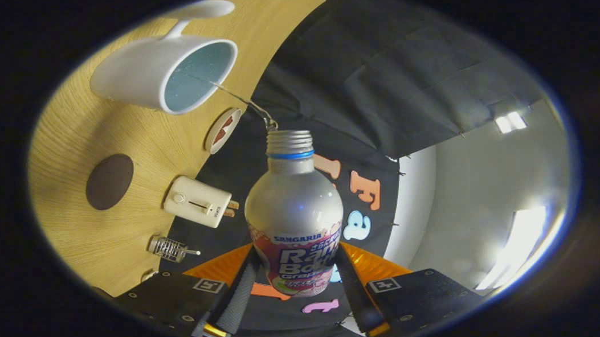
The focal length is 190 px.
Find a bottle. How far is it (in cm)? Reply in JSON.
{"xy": [294, 206], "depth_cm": 9.6}
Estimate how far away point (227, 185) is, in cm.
82.6
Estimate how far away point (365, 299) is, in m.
0.067
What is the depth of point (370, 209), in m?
1.087
